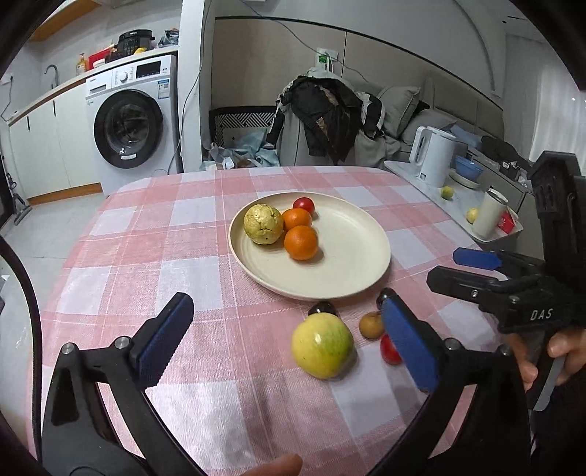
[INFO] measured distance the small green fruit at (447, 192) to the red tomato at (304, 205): 626 mm
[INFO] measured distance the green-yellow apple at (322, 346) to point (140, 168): 1355 mm
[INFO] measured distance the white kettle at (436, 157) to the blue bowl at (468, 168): 325 mm
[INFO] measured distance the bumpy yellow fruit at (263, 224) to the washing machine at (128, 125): 1408 mm
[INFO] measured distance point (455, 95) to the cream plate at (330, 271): 2515 mm
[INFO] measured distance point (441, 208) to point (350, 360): 638 mm
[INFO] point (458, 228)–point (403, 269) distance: 216 mm
